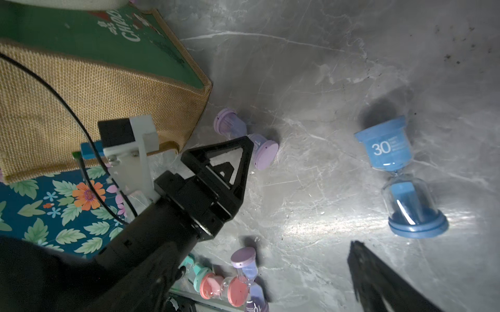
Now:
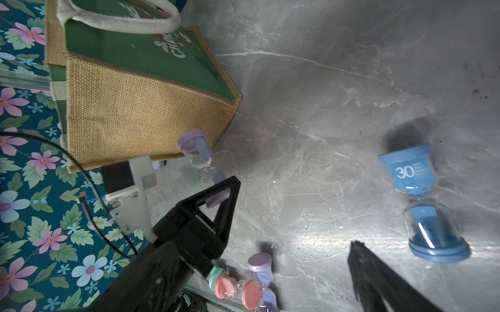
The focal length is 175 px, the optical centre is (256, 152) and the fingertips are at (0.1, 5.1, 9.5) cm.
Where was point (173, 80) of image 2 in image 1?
[124, 66]
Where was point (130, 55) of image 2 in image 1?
[62, 36]
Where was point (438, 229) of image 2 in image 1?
[416, 204]
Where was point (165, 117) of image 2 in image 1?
[122, 110]
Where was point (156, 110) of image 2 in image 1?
[109, 103]
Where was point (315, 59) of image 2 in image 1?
[285, 35]
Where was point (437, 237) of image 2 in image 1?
[415, 213]
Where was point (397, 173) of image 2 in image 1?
[373, 150]
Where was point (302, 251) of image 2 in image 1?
[285, 241]
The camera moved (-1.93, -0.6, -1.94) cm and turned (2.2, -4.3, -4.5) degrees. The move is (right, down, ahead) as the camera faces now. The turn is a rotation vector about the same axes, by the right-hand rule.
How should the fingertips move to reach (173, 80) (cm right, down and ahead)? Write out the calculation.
Same point in image 1: (124, 66)
Lens distortion: small
Without the rotation = (124, 66) rotated by (-2.2, 4.3, 4.5) degrees = (152, 69)
Disparity in x = 152 - 173 = -21 px
Pixels from centre = 152 - 256 = -104 px
Depth = (focal length * move right - pixels from centre * move ahead) / disparity = (175 * (-1.93) - (-104) * (-1.94)) / (-21) = (-337.75 - 201.76) / (-21) = -539.51 / (-21) = 25.7 cm
Right of the camera: about -12.4 cm
Down from the camera: about -9.9 cm
Offset = (right, down, depth) - fingertips = (-12.4, -9.9, 25.7) - (0.1, 5.1, 9.5) = (-12.5, -15.0, 16.2) cm
Would closing now pinch that exact spot? no
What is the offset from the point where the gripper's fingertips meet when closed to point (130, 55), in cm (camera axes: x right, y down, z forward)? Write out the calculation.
Same point in image 1: (62, 36)
Lens distortion: small
Without the rotation = (62, 36) rotated by (-2.2, 4.3, 4.5) degrees = (101, 40)
Disparity in x = 101 - 130 = -29 px
Pixels from centre = 101 - 256 = -155 px
Depth = (focal length * move right - pixels from centre * move ahead) / disparity = (175 * (-1.93) - (-155) * (-1.94)) / (-29) = (-337.75 - 300.7) / (-29) = -638.45 / (-29) = 22.0 cm
Right of the camera: about -16.1 cm
Down from the camera: about -11.4 cm
Offset = (right, down, depth) - fingertips = (-16.1, -11.4, 22.0) - (0.1, 5.1, 9.5) = (-16.2, -16.5, 12.5) cm
Would closing now pinch that exact spot? no
